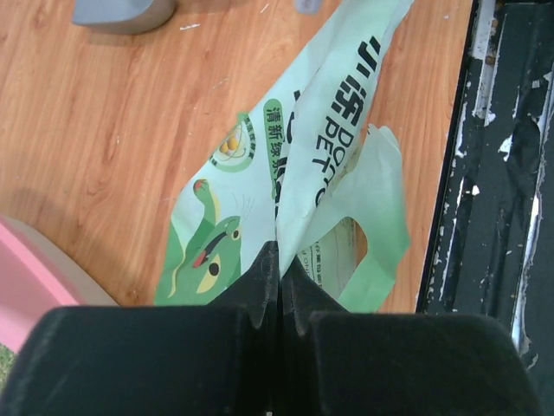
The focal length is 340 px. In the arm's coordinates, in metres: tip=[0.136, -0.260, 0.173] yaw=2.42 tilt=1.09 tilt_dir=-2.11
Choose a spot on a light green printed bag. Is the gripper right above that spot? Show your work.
Light green printed bag: at (289, 178)
Where the gripper would land: (341, 266)
Offset right in the picture ≈ 0.014 m (as if seen from straight overhead; perspective puts the point's pixel left of the landing spot)
Offset up in the picture ≈ 0.025 m
Picture right, in the arm's axes = (cos(yaw), sin(yaw)) = (cos(2.42), sin(2.42)) = (-0.751, 0.661)
Picture up, in the arm's axes = (-sin(yaw), cos(yaw)) = (-0.661, -0.751)
Move = offset right * picture right + offset up * picture up = 0.014 * (-0.751, 0.661) + 0.025 * (-0.661, -0.751) = (-0.027, -0.010) m
Goal = tip + move = (0.136, -0.260) + (-0.027, -0.010) = (0.109, -0.270) m
Length of the move = sqrt((-0.027)^2 + (-0.010)^2) = 0.029 m
Lined up (within 0.02 m)? 0.029 >= 0.02, so no
